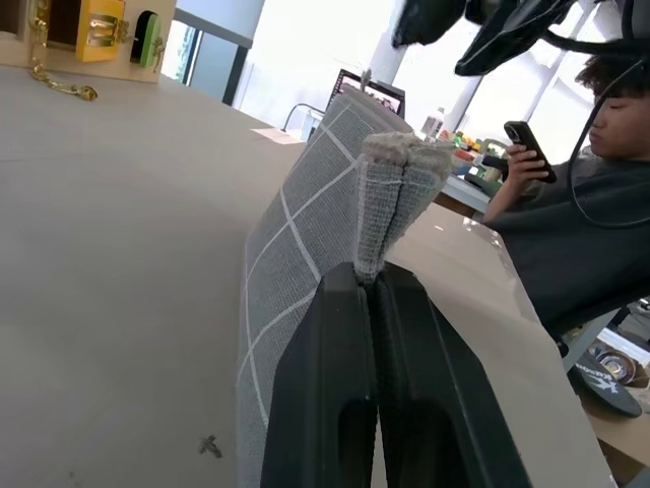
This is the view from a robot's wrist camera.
[INFO] camera-to-phone at (521, 138) distance: 0.853 m
[INFO] sensor-to-pixel (329, 162) distance: 0.170 m
[INFO] pixel (20, 366) range from camera: 0.124 m
[INFO] farther item, pixel (367, 273) vs pixel (266, 366): pixel (266, 366)
[INFO] range to pixel (58, 79): 0.429 m
[INFO] closer one (pixel (241, 311), pixel (100, 114)): pixel (241, 311)
